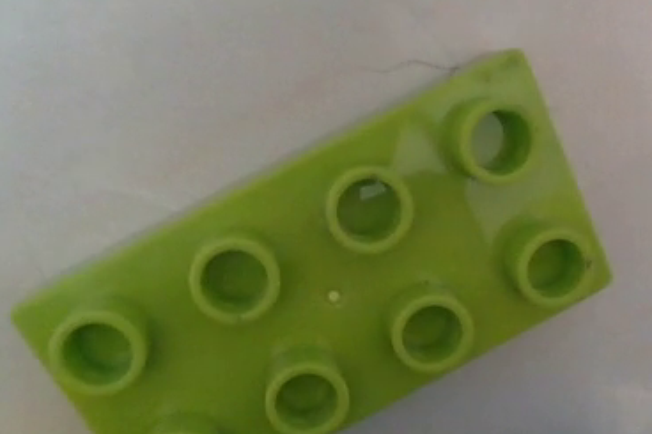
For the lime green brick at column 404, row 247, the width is 3.0 cm.
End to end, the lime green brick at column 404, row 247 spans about 6.1 cm.
